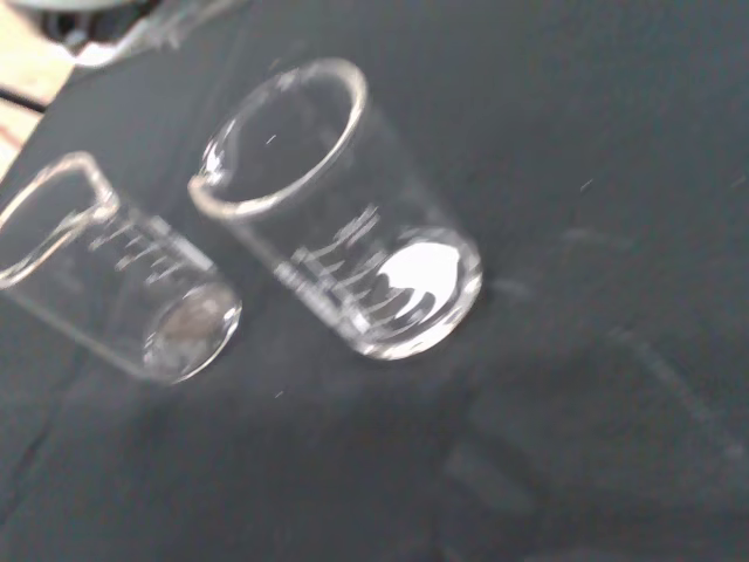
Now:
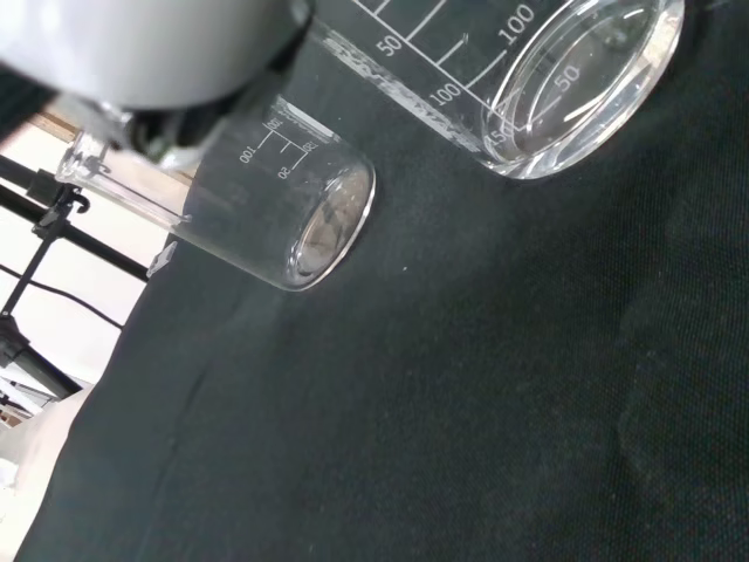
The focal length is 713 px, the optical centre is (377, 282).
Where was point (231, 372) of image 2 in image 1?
[78, 443]
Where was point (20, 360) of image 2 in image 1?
out of view
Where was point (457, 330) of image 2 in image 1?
[325, 452]
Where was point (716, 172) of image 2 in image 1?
[495, 393]
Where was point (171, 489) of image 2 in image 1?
[12, 545]
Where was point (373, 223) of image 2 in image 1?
[239, 344]
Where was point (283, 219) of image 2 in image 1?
[152, 322]
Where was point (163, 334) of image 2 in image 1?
out of view
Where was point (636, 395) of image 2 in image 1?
[448, 516]
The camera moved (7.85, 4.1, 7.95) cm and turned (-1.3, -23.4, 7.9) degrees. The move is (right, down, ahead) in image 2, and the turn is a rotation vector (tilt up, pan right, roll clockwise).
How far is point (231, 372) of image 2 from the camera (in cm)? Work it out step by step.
Same point in image 1: (78, 443)
Lens distortion: small
Corrected for the turn = (78, 443) rotated by (1.3, 23.4, -7.9) degrees = (406, 432)
Disparity in x = 406 - 231 = 175 px
Pixels from centre = 406 - 377 = 29 px
Depth = (focal length * move right - pixels from centre * move ahead) / disparity = (713 * 7.85 - 29 * 7.95) / 175 = (5597.05 - 230.55) / 175 = 5366.5 / 175 = 30.7 cm
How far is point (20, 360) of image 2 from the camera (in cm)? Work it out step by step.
Same point in image 1: out of view, so can't triangulate
Depth by eye ~ 64.5 cm
